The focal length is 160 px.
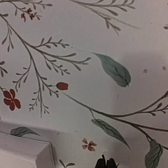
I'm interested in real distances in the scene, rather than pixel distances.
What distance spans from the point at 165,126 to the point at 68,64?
0.241 feet

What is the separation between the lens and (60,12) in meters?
0.092

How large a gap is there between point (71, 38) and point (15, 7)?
0.179 feet

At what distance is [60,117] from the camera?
10.5cm

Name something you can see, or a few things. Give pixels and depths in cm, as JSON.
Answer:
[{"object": "white floral-patterned tablecloth", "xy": [139, 45], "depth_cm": 8.3}]

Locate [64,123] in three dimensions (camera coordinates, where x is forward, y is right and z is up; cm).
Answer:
(10.5, -1.4, -2.7)

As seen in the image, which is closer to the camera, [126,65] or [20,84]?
[126,65]

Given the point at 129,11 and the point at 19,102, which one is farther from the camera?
the point at 19,102

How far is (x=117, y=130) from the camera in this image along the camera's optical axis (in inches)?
3.76

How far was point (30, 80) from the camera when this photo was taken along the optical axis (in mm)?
106

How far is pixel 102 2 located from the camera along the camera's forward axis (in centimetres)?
8.4

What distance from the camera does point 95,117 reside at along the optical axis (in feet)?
0.321

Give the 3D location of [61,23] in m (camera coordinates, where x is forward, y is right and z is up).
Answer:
(0.093, -0.015, 0.039)

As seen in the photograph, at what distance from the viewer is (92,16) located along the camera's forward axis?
87 mm

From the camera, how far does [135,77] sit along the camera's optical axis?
87 millimetres

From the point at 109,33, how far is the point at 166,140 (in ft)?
0.255

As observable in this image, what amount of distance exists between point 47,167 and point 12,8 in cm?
12.2
